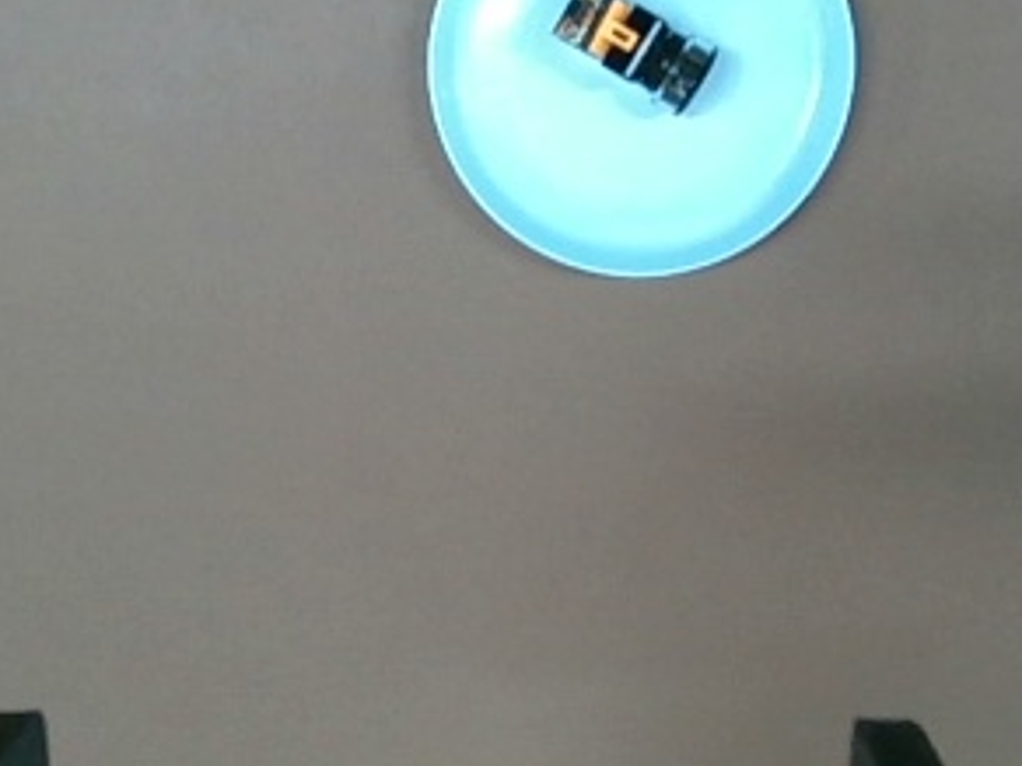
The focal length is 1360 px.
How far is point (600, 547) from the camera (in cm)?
64.3
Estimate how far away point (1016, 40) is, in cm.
59.7
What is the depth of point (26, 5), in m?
0.625
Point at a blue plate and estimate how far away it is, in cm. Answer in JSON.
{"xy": [607, 180], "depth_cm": 61.2}
